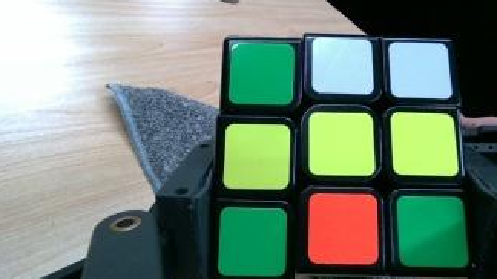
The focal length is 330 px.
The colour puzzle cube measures 6.3 cm across.
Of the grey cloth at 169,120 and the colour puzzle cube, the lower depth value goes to the colour puzzle cube.
